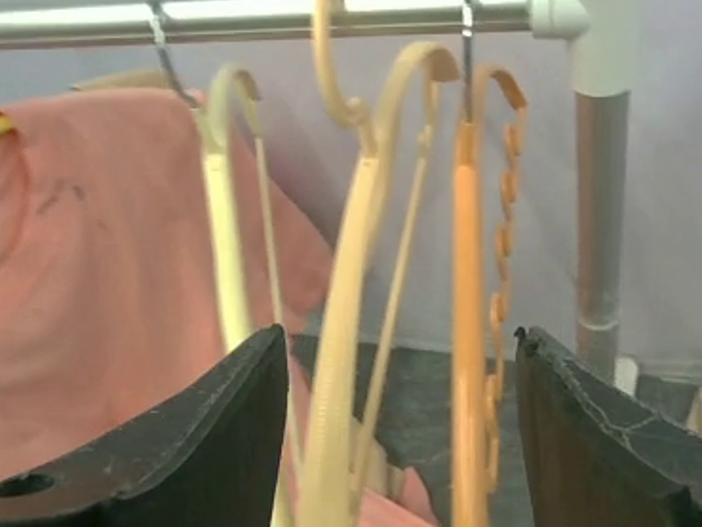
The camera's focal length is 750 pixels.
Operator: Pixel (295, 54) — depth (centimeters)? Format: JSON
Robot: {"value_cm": 58.4}
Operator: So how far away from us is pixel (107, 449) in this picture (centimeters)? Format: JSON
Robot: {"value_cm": 9.0}
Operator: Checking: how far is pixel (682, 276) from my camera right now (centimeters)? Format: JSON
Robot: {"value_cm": 64.9}
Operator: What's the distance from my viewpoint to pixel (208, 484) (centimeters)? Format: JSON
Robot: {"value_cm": 8.9}
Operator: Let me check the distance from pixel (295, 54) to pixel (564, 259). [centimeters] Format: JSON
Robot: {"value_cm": 29.6}
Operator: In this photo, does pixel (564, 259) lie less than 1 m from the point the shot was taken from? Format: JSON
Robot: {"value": true}
